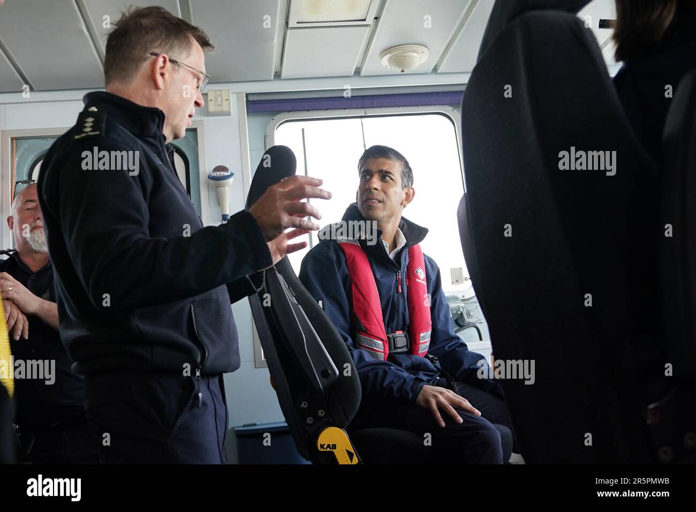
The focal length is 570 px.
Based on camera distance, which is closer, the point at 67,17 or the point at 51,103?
the point at 67,17

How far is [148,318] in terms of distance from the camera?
1229 mm

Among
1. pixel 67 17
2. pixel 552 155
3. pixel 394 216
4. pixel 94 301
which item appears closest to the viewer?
pixel 552 155

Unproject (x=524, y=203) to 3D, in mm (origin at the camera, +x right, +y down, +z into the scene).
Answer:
(207, -62, 665)

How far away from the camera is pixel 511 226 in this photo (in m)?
0.70

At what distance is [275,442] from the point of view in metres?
3.42

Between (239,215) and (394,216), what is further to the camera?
(394,216)

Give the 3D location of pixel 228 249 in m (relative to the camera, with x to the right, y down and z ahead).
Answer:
(-0.23, -0.01, 1.08)

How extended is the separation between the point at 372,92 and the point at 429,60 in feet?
1.69

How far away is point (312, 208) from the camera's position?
1102 mm

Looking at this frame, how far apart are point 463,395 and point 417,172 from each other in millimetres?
2580

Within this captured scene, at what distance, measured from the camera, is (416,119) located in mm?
4641

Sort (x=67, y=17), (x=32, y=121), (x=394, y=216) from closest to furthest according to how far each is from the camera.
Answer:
(x=394, y=216), (x=67, y=17), (x=32, y=121)

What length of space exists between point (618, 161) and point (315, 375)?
1.28 m

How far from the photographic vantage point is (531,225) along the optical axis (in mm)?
661

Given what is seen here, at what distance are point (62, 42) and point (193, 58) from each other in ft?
8.00

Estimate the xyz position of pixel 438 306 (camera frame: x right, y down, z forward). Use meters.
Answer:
(0.42, 0.24, 2.67)

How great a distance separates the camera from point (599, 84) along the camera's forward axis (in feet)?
2.03

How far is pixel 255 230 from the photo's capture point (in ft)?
3.62

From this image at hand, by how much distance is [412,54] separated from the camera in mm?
3994

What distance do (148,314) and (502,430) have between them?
1445 mm

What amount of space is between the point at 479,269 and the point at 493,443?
4.30ft

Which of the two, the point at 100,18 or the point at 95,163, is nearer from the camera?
the point at 95,163
